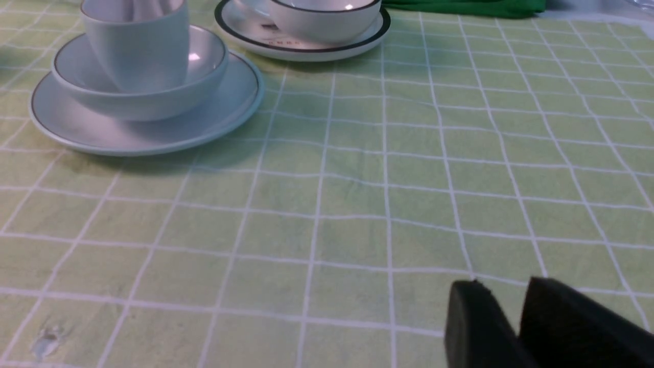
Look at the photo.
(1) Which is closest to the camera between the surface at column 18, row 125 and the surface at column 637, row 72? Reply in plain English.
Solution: The surface at column 18, row 125, it seems.
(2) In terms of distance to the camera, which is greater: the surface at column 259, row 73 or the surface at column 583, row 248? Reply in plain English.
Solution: The surface at column 259, row 73.
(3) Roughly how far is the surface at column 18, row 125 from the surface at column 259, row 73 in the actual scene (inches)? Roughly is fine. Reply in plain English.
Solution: They're about 8 inches apart.
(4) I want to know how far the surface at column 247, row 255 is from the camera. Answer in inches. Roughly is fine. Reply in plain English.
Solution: About 11 inches.
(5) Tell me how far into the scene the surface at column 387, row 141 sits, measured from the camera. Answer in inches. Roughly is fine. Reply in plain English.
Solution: Looks like 15 inches.
